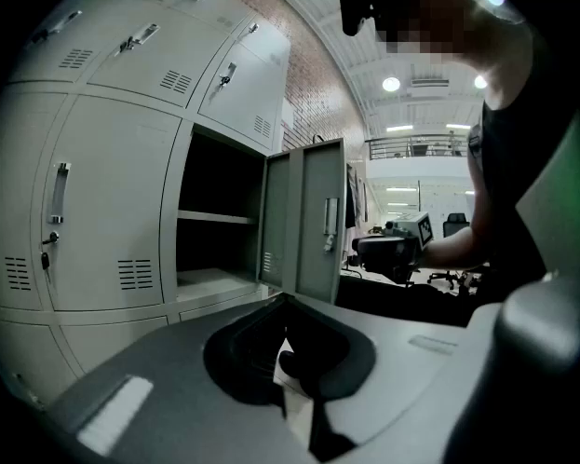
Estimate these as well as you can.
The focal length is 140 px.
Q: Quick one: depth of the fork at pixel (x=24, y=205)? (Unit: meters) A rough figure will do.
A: fork not found
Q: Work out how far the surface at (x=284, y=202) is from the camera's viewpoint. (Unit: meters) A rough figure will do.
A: approx. 0.41 meters
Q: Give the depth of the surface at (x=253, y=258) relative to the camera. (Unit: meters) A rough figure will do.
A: approx. 0.53 meters
